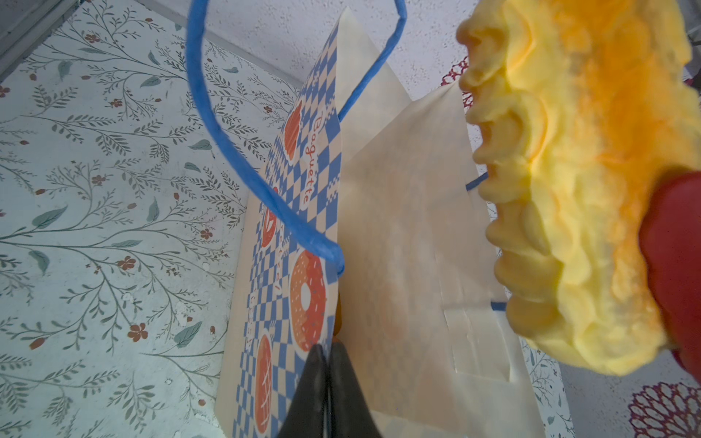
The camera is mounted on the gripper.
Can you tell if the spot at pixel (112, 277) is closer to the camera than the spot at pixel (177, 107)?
Yes.

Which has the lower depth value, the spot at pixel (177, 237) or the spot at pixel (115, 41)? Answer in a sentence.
I'd say the spot at pixel (177, 237).

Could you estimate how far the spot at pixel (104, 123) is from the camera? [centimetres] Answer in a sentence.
The spot at pixel (104, 123) sits about 33 centimeters away.

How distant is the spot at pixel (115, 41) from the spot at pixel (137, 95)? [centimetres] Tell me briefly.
About 10 centimeters apart.

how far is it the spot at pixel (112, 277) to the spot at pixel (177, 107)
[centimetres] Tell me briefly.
Just about 25 centimeters.

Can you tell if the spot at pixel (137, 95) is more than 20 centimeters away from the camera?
Yes.

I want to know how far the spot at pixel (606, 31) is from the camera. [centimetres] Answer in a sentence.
The spot at pixel (606, 31) sits about 7 centimeters away.

